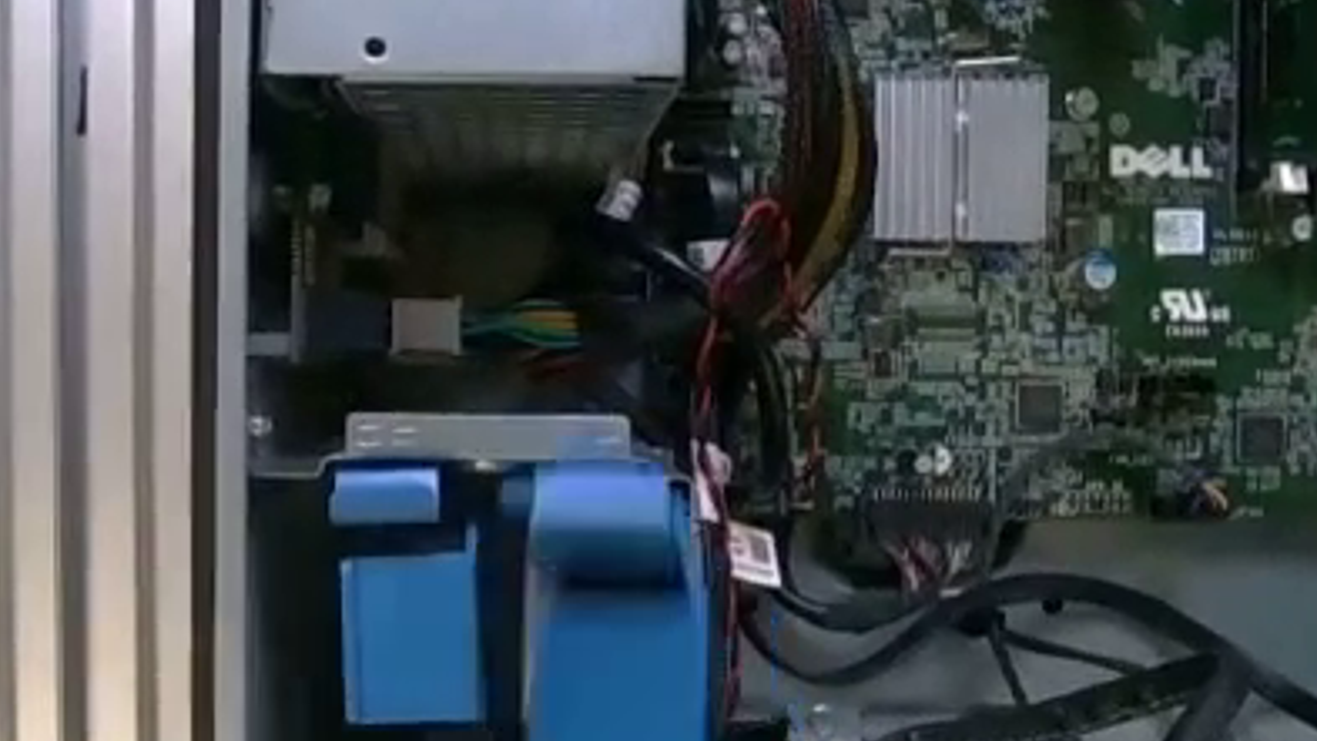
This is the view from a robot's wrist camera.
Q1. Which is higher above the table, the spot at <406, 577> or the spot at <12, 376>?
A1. The spot at <406, 577>

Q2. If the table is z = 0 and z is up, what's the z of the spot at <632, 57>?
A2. 16.4 centimeters

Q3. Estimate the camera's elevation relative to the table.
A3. 35.9 centimeters

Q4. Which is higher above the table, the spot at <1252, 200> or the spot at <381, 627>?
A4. The spot at <381, 627>

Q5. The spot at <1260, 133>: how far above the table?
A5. 3.2 centimeters

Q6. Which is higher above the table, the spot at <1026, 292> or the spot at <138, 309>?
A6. The spot at <1026, 292>

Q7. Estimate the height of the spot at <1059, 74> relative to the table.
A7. 2.3 centimeters

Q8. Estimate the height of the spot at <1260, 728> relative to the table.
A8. 2.1 centimeters

